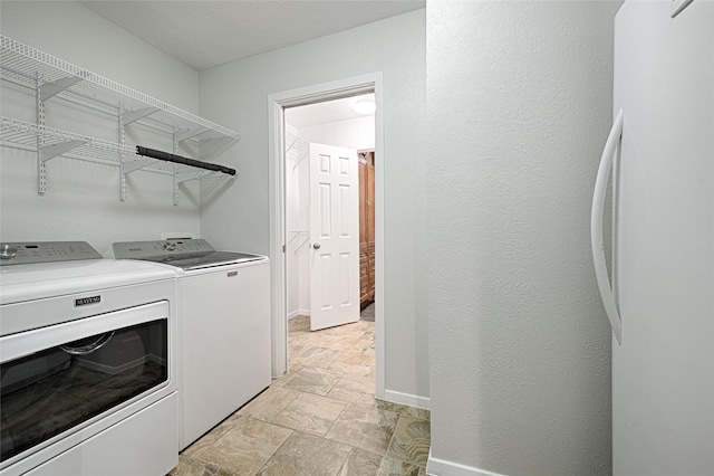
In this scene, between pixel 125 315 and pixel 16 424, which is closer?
pixel 16 424

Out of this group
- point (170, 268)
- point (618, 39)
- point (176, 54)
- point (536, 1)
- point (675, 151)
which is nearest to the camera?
point (675, 151)

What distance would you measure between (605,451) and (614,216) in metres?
0.90

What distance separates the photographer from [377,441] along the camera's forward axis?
1654 millimetres

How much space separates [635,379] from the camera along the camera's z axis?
2.66 ft

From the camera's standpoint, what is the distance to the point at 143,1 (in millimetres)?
1811

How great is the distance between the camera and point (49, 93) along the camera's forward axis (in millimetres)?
1651

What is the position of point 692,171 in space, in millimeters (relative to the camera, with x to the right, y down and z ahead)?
(657, -130, 605)

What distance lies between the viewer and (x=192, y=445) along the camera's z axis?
1635 mm

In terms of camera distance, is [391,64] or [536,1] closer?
[536,1]

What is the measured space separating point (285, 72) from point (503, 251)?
6.59 ft

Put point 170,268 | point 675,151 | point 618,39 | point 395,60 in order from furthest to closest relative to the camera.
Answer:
point 395,60
point 170,268
point 618,39
point 675,151

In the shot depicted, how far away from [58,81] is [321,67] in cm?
148

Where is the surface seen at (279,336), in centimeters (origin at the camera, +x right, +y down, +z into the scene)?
(-60, 77, 240)

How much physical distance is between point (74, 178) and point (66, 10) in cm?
95

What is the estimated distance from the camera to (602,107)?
3.67 ft

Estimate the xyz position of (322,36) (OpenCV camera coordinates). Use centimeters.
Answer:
(-24, -142, 218)

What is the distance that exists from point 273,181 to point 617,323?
2119 millimetres

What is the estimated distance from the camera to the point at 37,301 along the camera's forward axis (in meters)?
1.01

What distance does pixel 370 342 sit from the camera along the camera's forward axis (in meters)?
3.12

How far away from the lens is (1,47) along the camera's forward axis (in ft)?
4.08

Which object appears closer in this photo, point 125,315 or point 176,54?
point 125,315

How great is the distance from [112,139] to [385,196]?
1.82m
